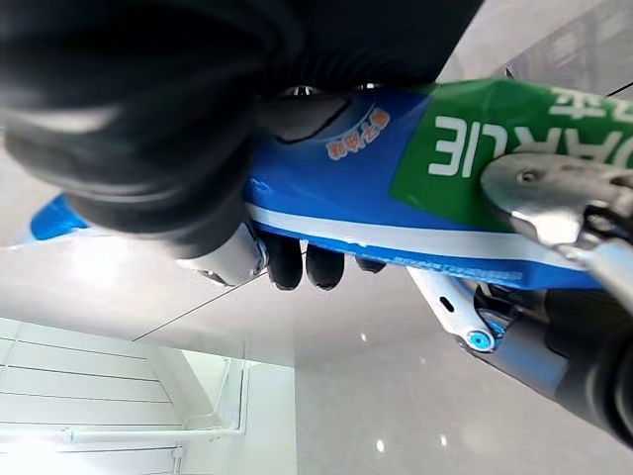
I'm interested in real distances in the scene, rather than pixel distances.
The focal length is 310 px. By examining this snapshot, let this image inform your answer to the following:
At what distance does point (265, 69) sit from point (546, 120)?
70mm

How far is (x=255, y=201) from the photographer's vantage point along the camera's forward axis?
97 millimetres

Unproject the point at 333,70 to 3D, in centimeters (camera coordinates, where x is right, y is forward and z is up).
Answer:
(0.8, 8.2, 4.7)

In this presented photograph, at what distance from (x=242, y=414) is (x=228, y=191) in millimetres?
2261

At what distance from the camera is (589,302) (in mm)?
107

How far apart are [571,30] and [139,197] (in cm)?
59.3

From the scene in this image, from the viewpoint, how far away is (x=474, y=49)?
439 millimetres

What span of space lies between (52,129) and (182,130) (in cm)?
2.0

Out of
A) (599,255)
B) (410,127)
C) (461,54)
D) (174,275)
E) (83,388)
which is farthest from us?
(83,388)

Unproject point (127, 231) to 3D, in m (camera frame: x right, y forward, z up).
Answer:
(-0.040, 0.072, 0.005)

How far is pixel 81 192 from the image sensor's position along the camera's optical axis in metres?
0.063

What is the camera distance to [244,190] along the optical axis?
9.3 cm

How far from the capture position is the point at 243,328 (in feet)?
4.484

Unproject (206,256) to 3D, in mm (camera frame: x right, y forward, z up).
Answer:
(-30, 97, -1)

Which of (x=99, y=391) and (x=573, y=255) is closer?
(x=573, y=255)

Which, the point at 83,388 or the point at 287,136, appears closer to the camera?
the point at 287,136

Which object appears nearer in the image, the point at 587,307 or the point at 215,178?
the point at 215,178

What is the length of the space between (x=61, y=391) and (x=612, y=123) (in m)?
2.333

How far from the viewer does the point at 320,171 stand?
0.091 m

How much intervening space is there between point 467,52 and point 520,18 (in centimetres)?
6.7

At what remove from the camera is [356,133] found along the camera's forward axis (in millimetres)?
89

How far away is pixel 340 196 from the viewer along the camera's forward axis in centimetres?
9.3

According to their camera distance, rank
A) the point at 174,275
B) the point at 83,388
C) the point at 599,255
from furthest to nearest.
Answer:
1. the point at 83,388
2. the point at 174,275
3. the point at 599,255
